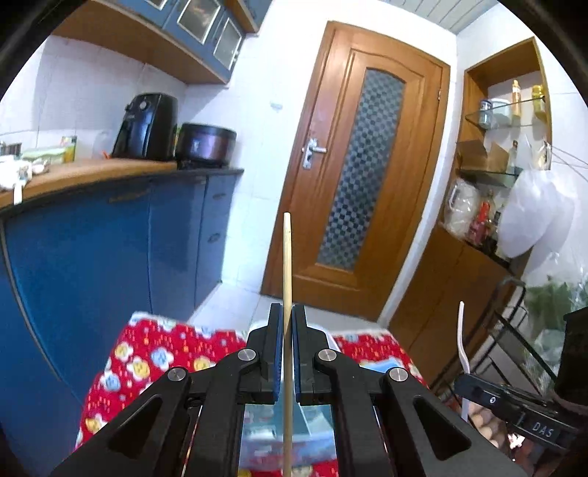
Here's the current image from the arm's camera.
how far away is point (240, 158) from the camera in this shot 1.253 meters, roughly.
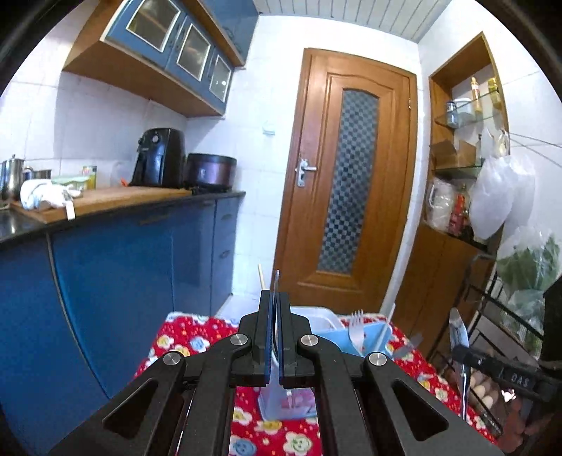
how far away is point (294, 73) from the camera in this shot 1.176 meters, roughly.
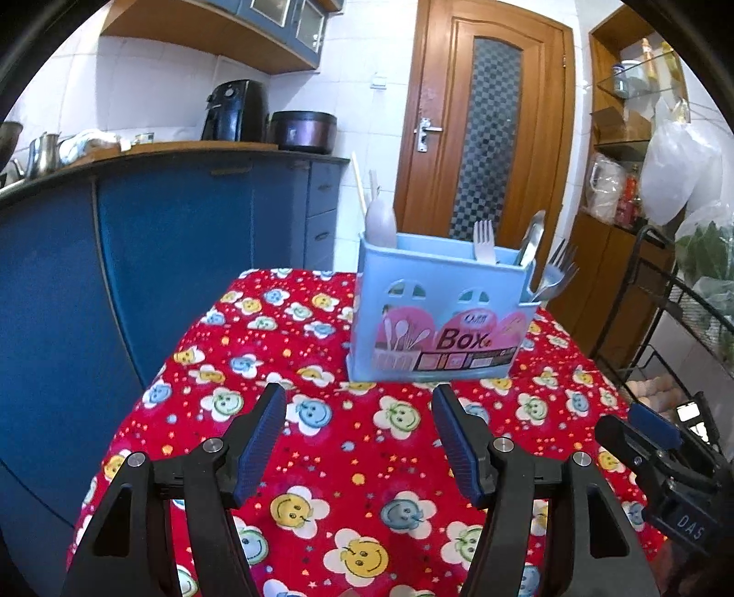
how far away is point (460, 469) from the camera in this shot 0.077 meters, roughly.
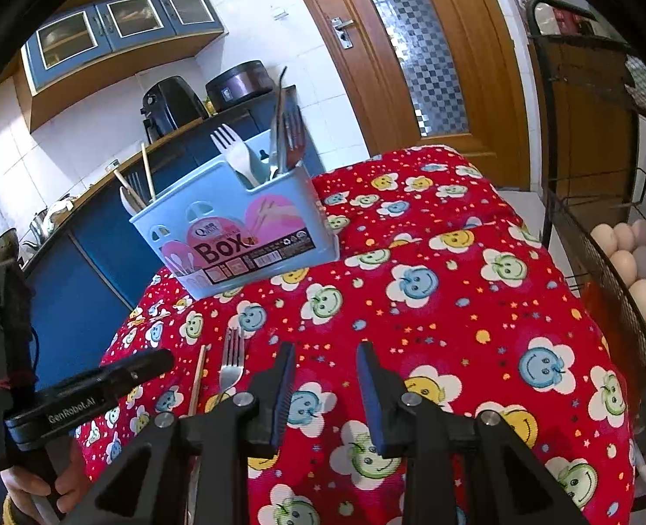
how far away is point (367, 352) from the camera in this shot 0.107 meters, roughly.
